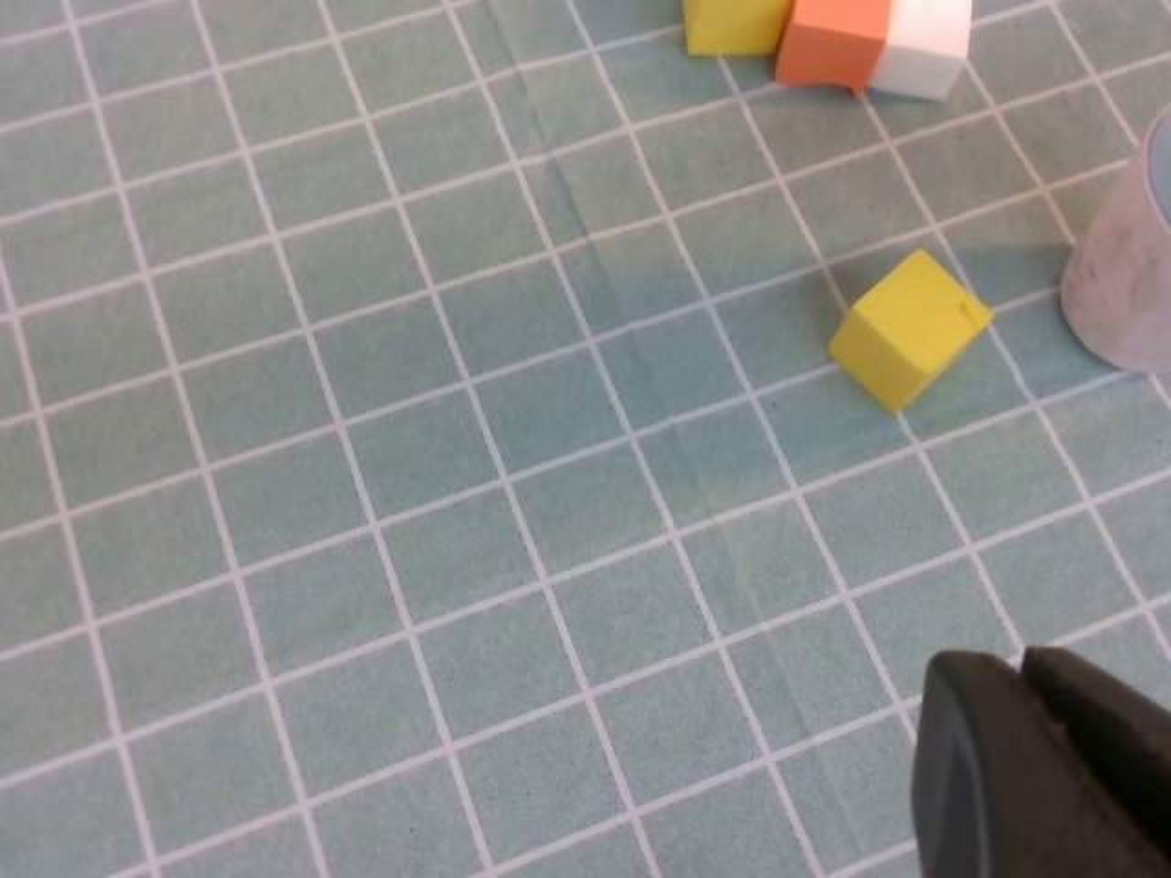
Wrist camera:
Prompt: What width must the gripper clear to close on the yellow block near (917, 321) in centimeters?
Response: Looks like 4.7 cm.

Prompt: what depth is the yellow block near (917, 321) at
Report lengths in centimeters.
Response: 37.7 cm or so.

